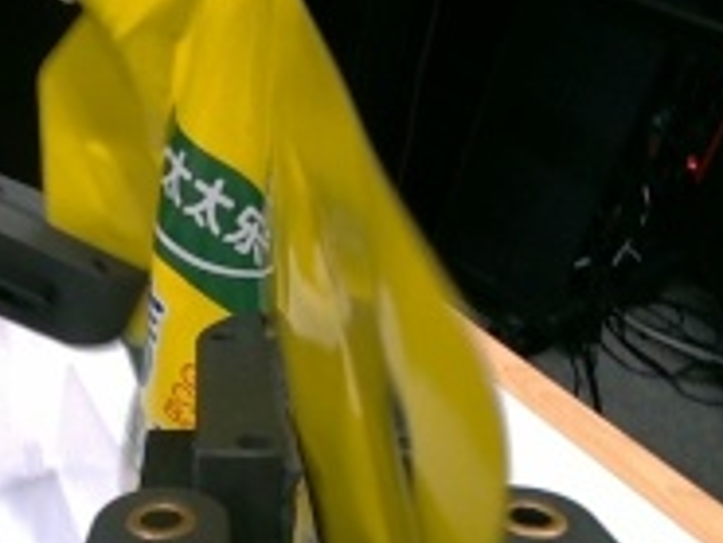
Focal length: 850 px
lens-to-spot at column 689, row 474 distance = 1.56 metres
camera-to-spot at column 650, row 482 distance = 0.50 metres
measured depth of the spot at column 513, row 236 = 1.64 metres
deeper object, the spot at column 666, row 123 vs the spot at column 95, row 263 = the spot at column 666, row 123
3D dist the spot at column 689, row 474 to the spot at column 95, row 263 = 1.57 metres
